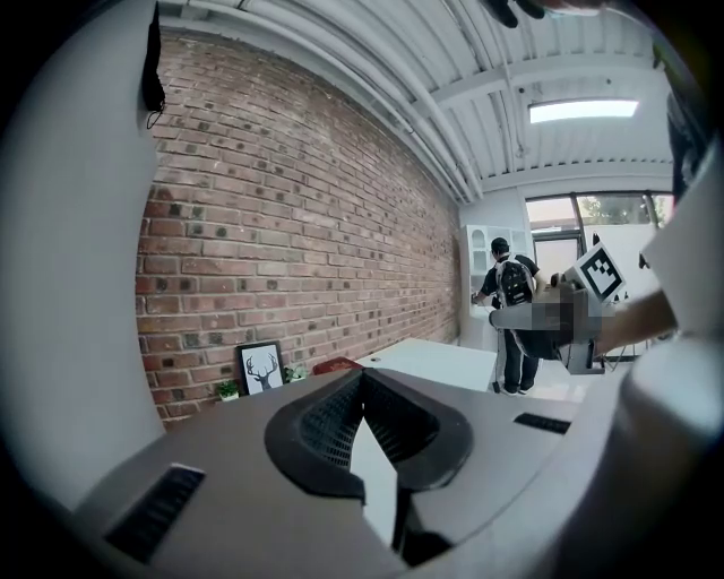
The surface at [508, 333] is how far from the camera in feet? Approximately 4.7 ft
What's the camera depth reading for the surface at [325, 302] in feet? Approximately 2.5 ft
Could you estimate how far the surface at [456, 260] is from the camera in feet? Approximately 7.7 ft
